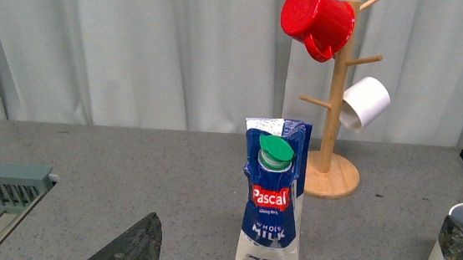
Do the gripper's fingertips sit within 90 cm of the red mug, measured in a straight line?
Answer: Yes.
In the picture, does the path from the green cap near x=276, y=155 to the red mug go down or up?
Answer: Up.
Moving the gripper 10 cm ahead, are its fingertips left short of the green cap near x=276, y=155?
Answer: Yes.
